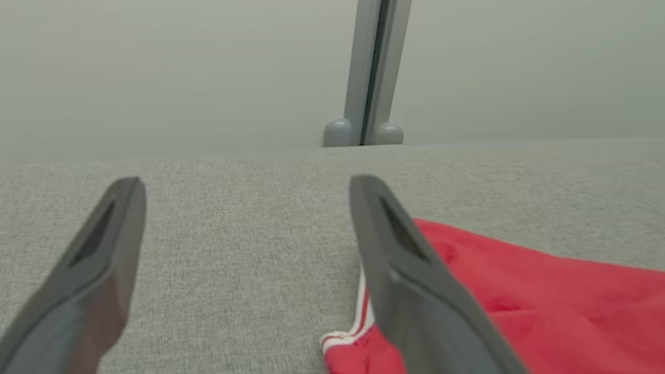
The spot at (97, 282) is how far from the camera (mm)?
74 mm
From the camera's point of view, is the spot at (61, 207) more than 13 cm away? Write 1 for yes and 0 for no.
1
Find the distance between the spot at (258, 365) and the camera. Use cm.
21.5 cm
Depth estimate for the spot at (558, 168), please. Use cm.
39.9 cm
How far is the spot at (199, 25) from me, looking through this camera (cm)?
60.7 cm
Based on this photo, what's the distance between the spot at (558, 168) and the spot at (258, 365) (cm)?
28.1 cm
